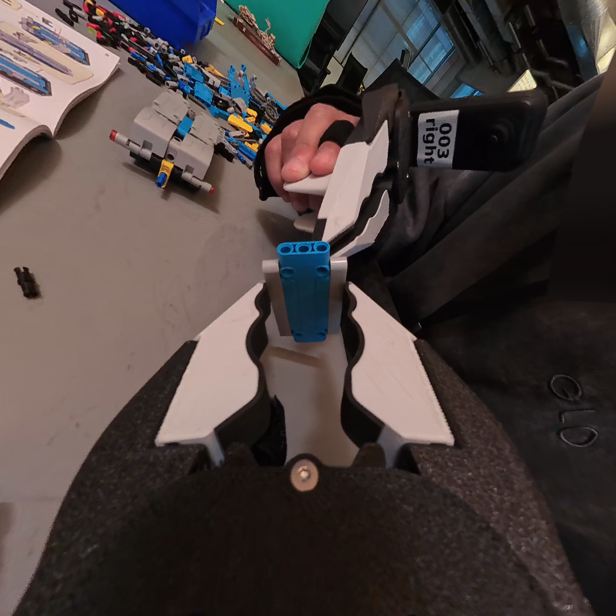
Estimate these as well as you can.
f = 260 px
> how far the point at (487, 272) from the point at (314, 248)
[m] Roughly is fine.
approximately 0.27 metres
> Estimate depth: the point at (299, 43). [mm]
approximately 1142 millimetres
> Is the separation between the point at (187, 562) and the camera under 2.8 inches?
yes
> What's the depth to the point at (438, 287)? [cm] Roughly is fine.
approximately 34 centimetres
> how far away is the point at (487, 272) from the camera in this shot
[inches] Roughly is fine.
approximately 12 inches
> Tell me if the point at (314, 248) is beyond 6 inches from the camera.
no
